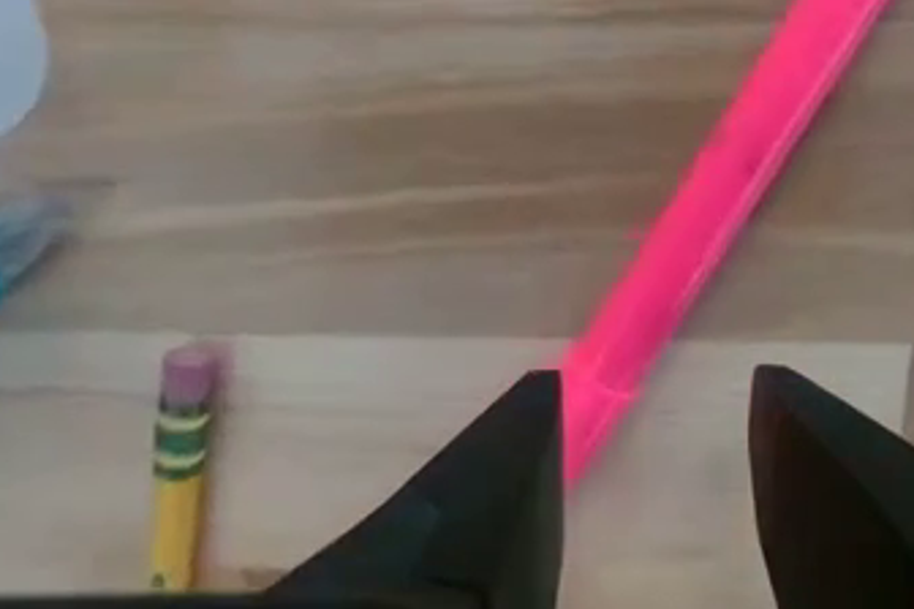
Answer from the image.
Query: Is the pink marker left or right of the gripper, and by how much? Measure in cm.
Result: Right by 1.3 cm
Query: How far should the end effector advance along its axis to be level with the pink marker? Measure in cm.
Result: ~1.3 cm
